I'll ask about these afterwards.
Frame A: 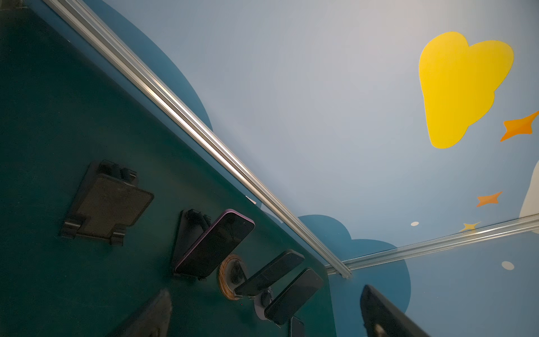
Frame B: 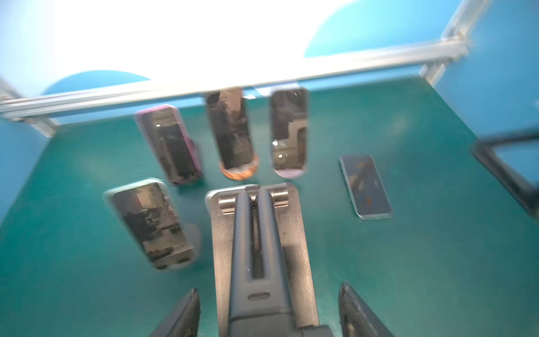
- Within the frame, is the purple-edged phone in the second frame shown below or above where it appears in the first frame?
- above
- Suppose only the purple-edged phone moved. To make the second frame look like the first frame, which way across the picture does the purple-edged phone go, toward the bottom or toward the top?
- toward the bottom
